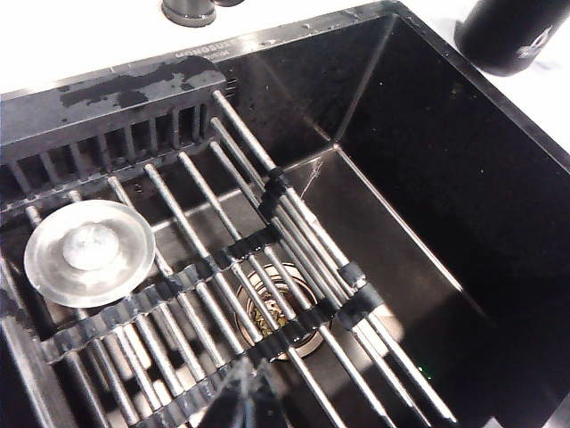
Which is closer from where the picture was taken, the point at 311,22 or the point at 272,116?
the point at 311,22

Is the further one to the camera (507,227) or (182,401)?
(507,227)

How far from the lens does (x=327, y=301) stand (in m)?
0.326

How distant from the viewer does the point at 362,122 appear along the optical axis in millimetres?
549

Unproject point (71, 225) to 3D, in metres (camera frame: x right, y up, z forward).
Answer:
(-0.164, -0.007, 0.301)

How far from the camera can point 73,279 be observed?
284 mm

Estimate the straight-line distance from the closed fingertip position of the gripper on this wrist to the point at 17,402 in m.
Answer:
0.183

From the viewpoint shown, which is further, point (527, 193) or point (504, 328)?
point (504, 328)

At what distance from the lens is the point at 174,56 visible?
1.103ft

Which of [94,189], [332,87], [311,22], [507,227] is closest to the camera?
[94,189]

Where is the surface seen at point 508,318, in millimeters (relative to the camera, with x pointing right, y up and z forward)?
(256, -123, 482)

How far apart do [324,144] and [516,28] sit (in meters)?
0.267

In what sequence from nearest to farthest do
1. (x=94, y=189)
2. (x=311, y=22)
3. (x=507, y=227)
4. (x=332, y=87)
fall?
(x=94, y=189) < (x=311, y=22) < (x=507, y=227) < (x=332, y=87)

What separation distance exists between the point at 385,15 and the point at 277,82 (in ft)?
0.468

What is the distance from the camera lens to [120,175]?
1.145 ft

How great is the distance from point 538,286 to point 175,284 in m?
0.379

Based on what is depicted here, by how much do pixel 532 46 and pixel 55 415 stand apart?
0.500 meters

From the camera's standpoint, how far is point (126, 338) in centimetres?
28.5

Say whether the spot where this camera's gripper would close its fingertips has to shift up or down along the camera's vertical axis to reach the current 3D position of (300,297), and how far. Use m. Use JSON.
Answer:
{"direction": "down", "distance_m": 0.029}

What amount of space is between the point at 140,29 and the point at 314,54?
168 millimetres

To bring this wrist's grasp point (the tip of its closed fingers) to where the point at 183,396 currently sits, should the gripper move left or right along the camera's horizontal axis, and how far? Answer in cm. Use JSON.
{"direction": "left", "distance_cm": 6.4}

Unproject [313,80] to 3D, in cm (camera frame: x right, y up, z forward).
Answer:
(2.3, 14.9, 44.8)

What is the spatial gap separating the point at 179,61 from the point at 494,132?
312 millimetres

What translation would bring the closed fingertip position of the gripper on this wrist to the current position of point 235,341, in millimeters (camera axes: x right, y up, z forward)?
(-33, -56, 204)

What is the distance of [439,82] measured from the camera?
0.439m

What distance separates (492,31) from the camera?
41.2 cm

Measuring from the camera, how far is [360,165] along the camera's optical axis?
1.916 feet
